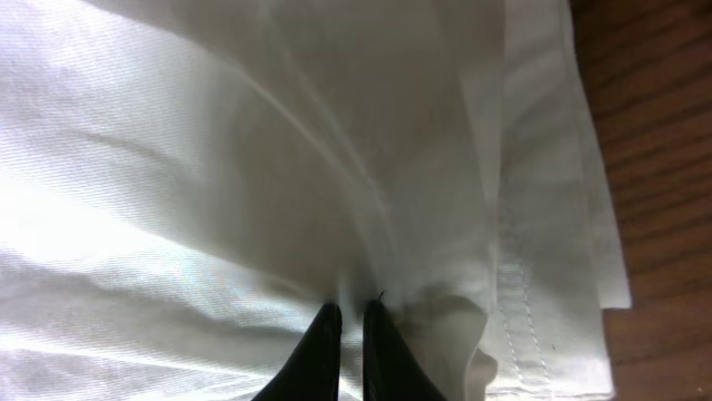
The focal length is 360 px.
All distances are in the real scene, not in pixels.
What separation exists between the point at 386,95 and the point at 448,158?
1.9 centimetres

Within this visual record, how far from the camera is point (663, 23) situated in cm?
6.4

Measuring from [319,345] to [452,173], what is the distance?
0.147 ft

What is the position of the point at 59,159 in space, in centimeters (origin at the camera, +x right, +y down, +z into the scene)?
(-7.1, -0.9, 8.6)

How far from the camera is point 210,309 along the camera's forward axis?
0.100 meters

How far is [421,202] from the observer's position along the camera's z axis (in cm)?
8.1

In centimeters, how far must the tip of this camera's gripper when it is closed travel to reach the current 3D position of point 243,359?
3.7

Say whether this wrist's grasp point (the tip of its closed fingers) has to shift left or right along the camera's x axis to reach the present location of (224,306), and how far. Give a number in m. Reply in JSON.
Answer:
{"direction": "left", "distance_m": 0.035}

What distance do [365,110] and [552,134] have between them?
38 mm

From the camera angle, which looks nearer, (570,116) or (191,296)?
(570,116)

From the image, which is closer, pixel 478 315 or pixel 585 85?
pixel 585 85

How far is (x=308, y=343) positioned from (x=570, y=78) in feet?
0.236

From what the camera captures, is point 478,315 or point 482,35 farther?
point 478,315

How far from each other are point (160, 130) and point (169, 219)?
0.022 meters

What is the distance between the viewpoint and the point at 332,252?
0.291 feet

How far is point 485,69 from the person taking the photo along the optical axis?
2.75 inches

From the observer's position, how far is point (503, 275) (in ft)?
0.282

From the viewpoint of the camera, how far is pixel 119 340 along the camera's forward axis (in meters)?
0.110

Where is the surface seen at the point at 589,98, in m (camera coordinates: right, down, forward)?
(0.046, -0.020, 0.070)

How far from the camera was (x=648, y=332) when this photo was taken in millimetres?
88

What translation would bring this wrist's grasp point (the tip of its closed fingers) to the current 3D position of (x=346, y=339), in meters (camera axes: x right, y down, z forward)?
(-0.001, 0.003, 0.003)

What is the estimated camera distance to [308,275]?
92mm

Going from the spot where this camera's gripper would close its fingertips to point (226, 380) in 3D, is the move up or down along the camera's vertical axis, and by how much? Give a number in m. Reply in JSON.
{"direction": "down", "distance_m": 0.022}

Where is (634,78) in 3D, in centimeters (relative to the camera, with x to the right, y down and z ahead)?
(5.3, -2.3, 6.8)

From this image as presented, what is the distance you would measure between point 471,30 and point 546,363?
0.279ft
